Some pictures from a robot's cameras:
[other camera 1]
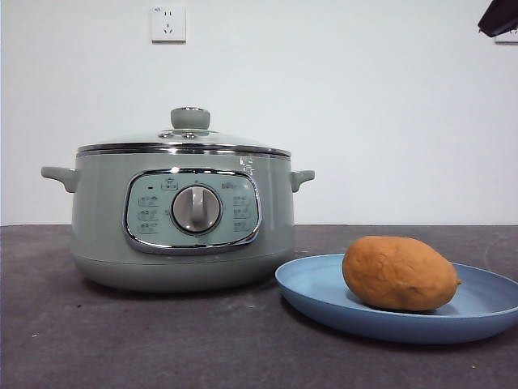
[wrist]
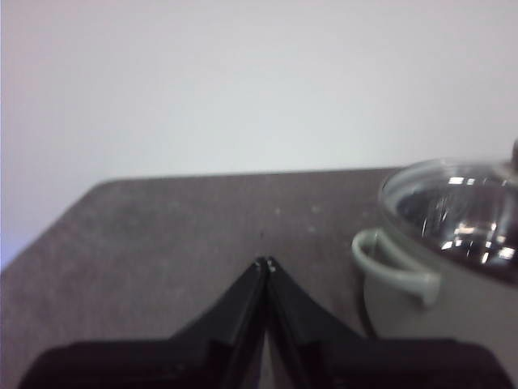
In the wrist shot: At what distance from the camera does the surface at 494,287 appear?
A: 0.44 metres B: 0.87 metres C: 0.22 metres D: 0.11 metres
C: 0.22 metres
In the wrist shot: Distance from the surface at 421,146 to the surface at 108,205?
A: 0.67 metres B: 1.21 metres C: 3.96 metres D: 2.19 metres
A: 0.67 metres
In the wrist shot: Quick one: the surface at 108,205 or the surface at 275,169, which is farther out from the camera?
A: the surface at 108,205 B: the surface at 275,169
B: the surface at 275,169
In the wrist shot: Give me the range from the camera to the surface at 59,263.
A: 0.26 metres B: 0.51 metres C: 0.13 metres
B: 0.51 metres
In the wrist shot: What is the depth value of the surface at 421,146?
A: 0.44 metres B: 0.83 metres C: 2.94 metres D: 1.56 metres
B: 0.83 metres
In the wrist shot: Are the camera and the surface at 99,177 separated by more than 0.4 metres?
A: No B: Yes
B: Yes
